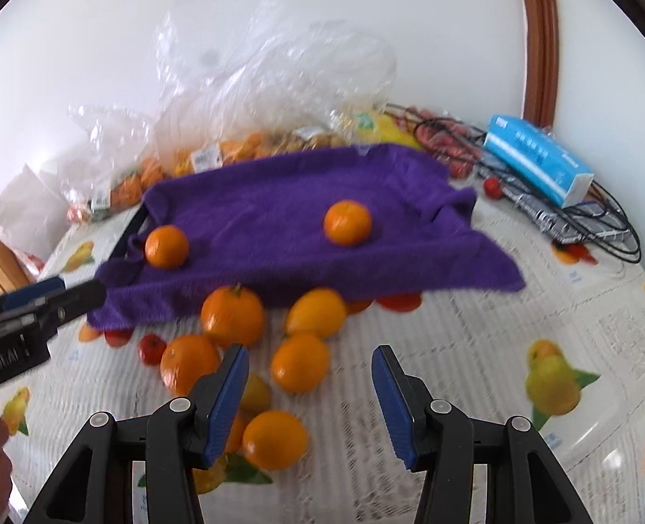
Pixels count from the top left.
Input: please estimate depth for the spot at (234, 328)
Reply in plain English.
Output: About 6.5 inches from the camera.
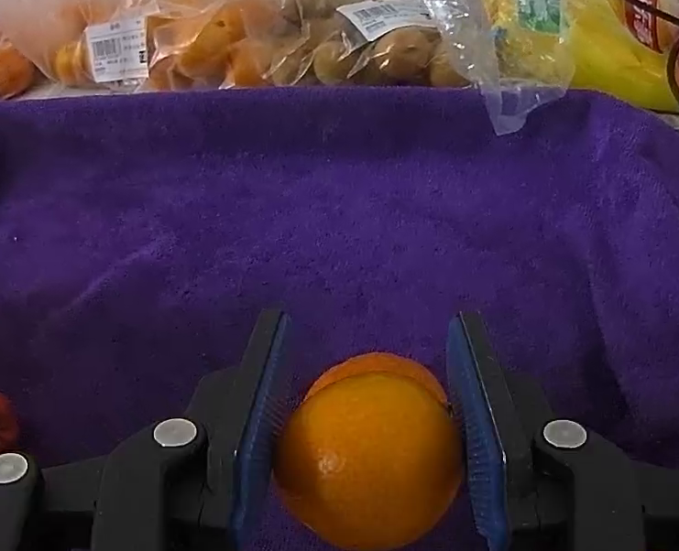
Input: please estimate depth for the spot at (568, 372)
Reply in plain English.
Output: About 6.6 inches from the camera.
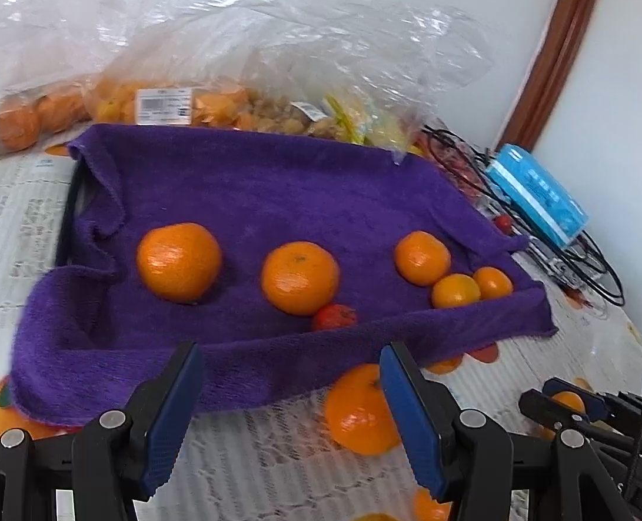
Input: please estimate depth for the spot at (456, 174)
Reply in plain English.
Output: About 15.3 inches from the camera.
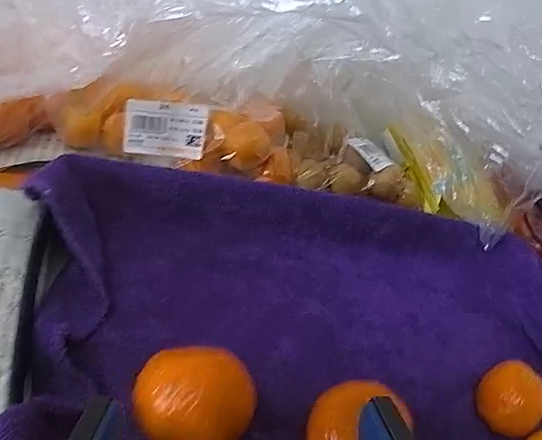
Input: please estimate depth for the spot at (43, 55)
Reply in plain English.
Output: About 7.7 inches from the camera.
